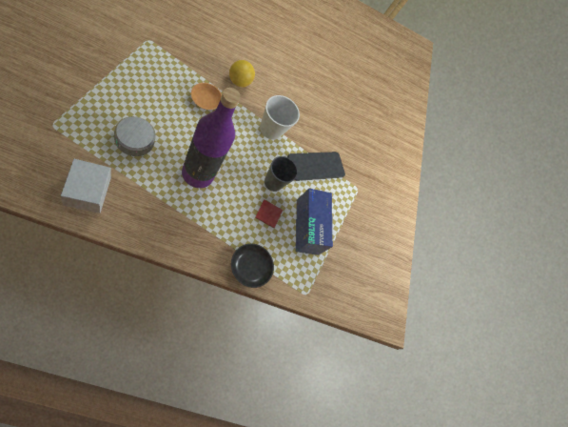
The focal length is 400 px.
est. distance the phone at pixel (318, 165) to the tile at pixel (268, 213): 206 mm.
camera depth of the cup at pixel (282, 172): 986 mm.
the can at pixel (134, 136) camera depth: 864 mm.
lens-to-tile at pixel (268, 213) distance: 954 mm.
the phone at pixel (318, 165) camera depth: 1056 mm.
distance from camera to the spot at pixel (285, 381): 1466 mm.
farther of the spot at pixel (264, 256) and the spot at pixel (31, 307): The spot at pixel (31, 307).
the spot at pixel (311, 235) z distance from camera: 897 mm.
